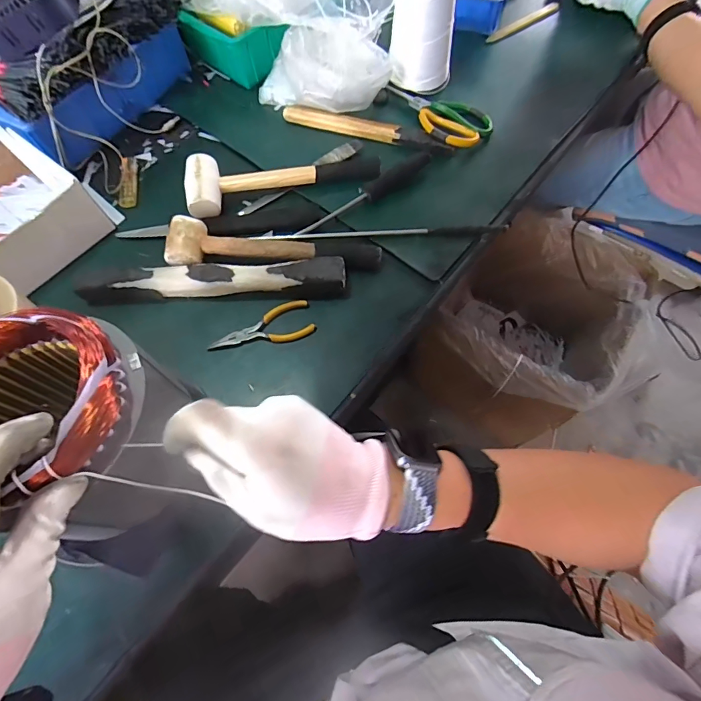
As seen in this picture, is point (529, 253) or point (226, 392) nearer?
point (226, 392)

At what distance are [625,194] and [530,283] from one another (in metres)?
0.28

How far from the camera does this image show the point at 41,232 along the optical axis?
479mm

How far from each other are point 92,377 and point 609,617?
2.259 ft

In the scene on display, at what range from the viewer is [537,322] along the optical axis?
1174mm

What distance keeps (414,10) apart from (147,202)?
1.511 ft

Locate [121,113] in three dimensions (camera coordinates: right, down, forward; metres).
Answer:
(-0.353, -0.366, 0.628)

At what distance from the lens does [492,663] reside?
0.29 m

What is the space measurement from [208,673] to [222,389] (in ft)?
1.30

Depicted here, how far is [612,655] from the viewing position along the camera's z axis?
36.1cm

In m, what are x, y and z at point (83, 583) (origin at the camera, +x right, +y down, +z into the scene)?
(-0.243, 0.212, 0.370)

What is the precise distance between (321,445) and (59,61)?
62.5 centimetres

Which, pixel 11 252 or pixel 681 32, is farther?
pixel 681 32

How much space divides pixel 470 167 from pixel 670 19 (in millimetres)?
394

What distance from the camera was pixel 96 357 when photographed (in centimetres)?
27.1

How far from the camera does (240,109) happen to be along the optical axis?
25.42 inches

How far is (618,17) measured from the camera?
67.1 cm

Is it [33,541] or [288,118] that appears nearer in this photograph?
[33,541]

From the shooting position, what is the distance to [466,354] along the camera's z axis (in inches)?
32.05

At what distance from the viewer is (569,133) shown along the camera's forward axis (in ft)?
1.97

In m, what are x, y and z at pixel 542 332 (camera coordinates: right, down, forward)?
(0.562, -0.054, 1.191)

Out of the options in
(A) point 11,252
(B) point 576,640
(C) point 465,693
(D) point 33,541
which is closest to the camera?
(D) point 33,541

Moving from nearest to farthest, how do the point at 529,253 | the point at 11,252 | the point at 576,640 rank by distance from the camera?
the point at 576,640, the point at 11,252, the point at 529,253
